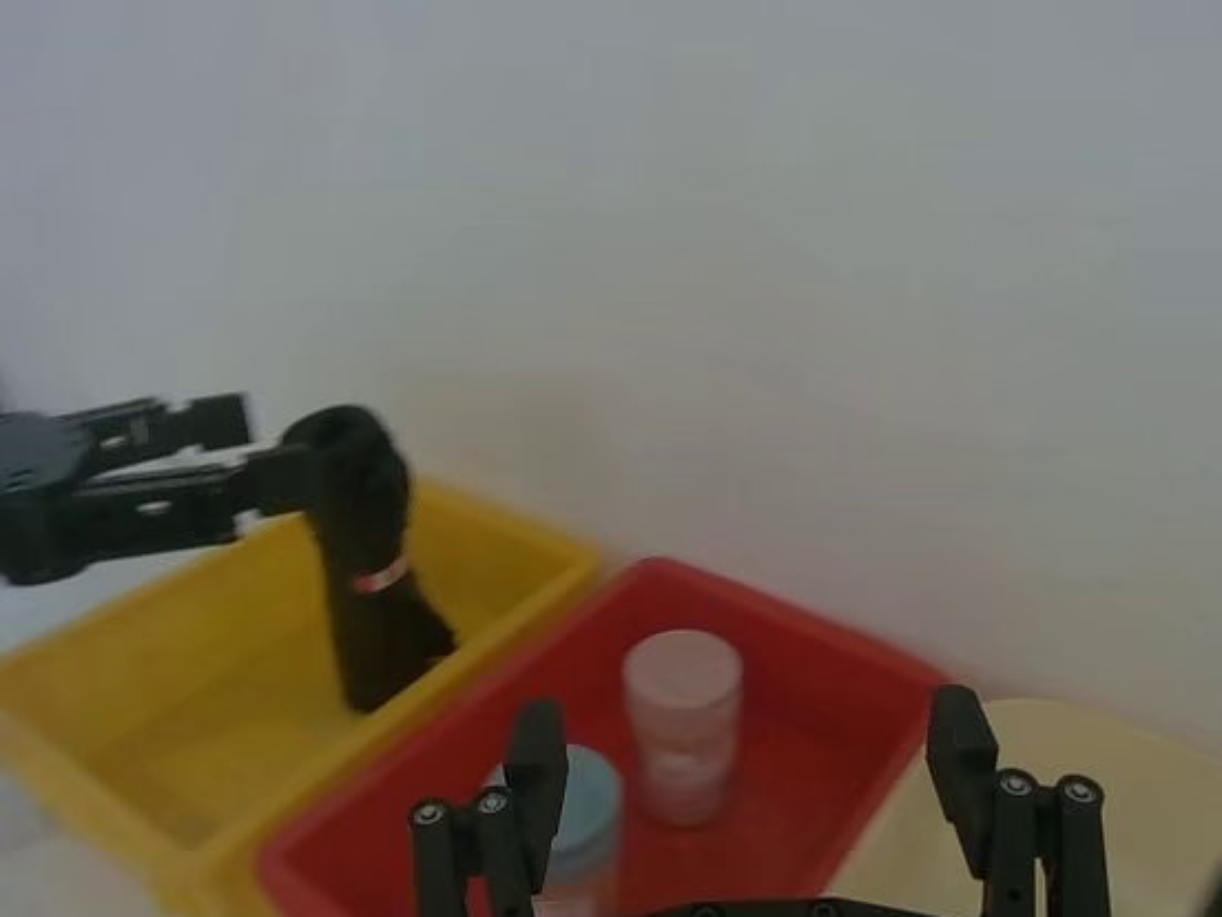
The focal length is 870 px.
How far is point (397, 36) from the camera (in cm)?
41.2
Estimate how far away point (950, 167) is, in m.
0.315
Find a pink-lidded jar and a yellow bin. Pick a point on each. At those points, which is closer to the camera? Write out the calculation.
Pink-lidded jar: pixel (680, 674), depth ≈ 37.2 cm
Yellow bin: pixel (173, 720), depth ≈ 44.3 cm
Comparison: 37.2 < 44.3
Closer: pink-lidded jar
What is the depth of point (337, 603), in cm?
41.7
